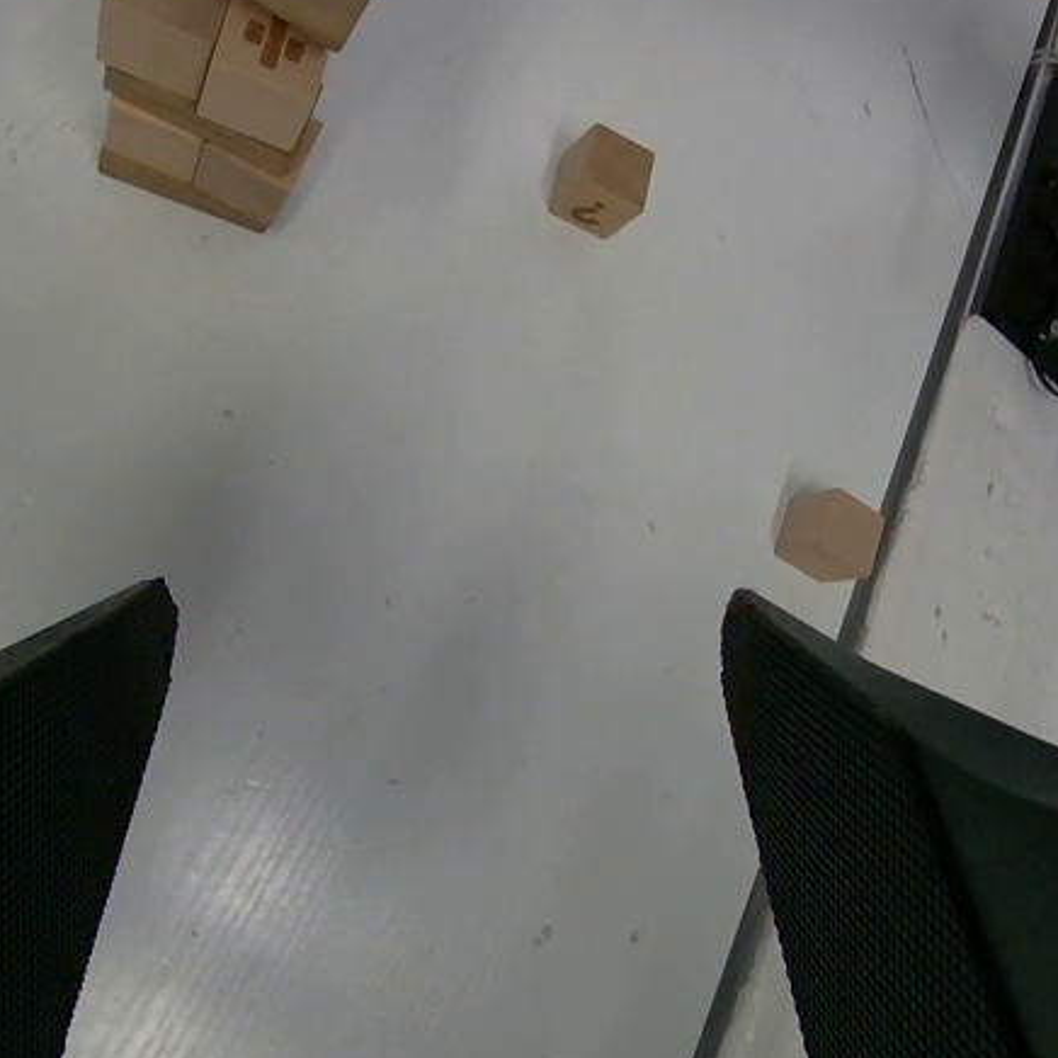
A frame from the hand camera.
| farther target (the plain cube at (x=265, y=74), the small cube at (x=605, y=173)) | the small cube |
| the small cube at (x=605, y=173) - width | 40 millimeters |
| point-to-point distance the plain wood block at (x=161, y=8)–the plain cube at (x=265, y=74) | 30 millimeters |
